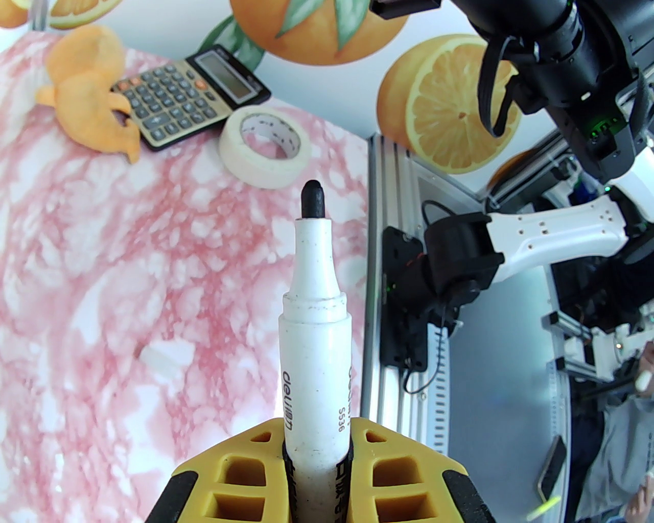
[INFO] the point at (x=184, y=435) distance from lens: 25.0 centimetres
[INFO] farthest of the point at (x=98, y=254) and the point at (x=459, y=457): the point at (x=459, y=457)
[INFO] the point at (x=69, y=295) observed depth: 24.7 centimetres
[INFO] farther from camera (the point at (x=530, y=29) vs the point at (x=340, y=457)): the point at (x=530, y=29)
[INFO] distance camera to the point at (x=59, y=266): 25.0 centimetres
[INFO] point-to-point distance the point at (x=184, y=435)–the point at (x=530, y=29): 35.5 centimetres
